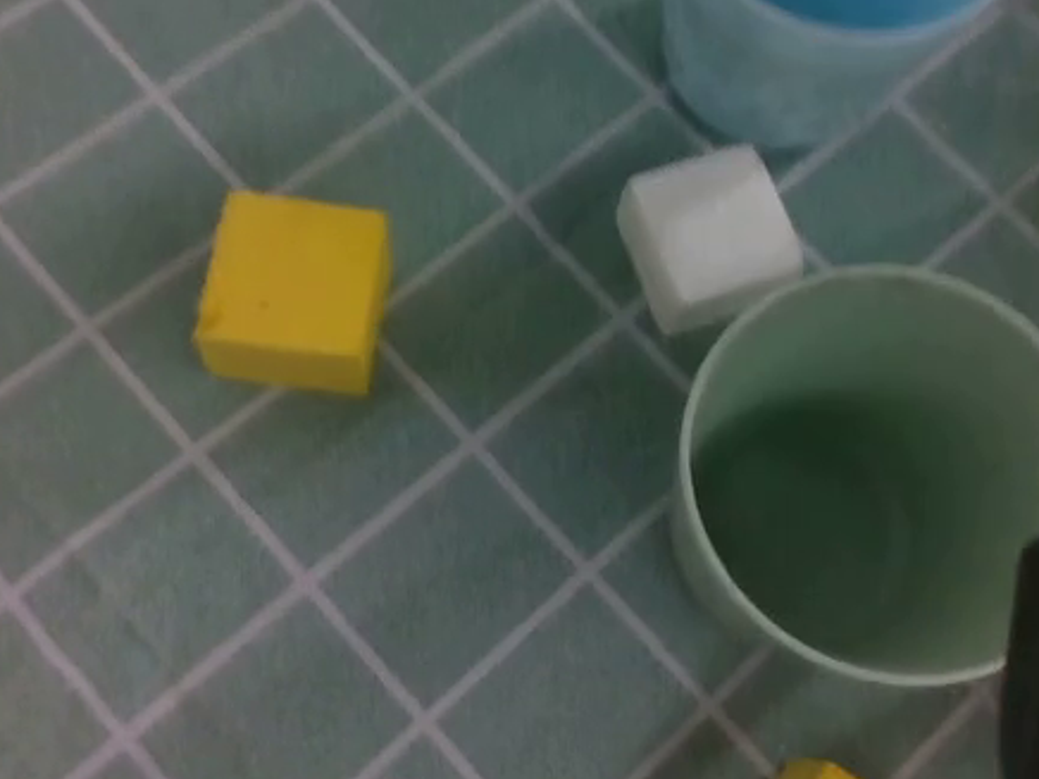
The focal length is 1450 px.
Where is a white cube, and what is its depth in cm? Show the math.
Position in the image: (706, 239)
Endpoints: (635, 266), (783, 207)
Apparent span = sqrt((783 - 635)**2 + (266 - 207)**2) = 159 px
Actual span ~ 3.8 cm
Depth = focal length * actual span / apparent span = 1450 * 3.8 / 159 = 34.7 cm
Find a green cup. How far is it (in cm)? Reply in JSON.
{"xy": [890, 463], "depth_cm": 33.7}
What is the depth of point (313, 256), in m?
0.322
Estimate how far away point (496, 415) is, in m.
0.348
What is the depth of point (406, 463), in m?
0.342
